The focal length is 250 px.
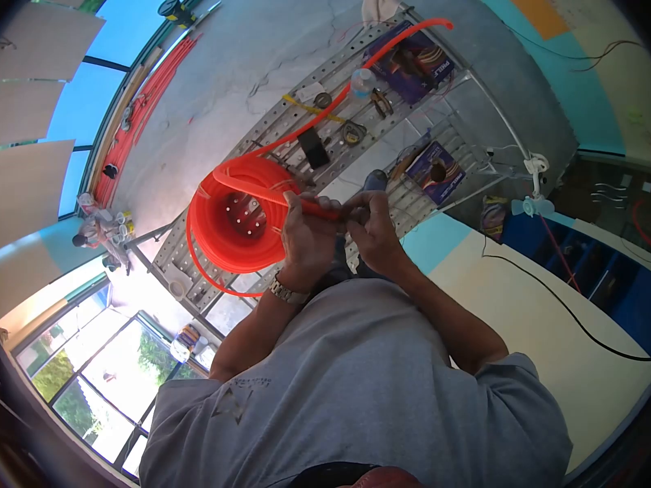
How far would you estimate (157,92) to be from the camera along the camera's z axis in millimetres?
2306

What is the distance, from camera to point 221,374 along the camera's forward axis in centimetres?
37.2

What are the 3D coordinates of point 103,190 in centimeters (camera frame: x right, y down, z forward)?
(-341.4, -85.4, 263.6)

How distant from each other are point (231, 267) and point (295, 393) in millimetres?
689

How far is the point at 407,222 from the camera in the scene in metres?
1.380

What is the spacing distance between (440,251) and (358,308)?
5.018 feet

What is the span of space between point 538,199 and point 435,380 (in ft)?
3.566

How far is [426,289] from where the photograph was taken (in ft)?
1.233

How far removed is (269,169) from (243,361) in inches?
24.99

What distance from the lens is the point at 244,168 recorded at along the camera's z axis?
2.533ft

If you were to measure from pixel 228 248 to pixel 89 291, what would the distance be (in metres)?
4.163

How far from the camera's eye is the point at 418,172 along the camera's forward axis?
1208 mm

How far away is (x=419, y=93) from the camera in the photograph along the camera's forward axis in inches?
28.87

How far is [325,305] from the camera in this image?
0.396 m

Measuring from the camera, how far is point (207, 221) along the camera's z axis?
79.0 cm

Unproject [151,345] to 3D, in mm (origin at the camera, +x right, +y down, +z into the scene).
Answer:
(-2974, 1741, 3248)

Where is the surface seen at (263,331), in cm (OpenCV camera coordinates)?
(-10.3, 14.5, 38.8)
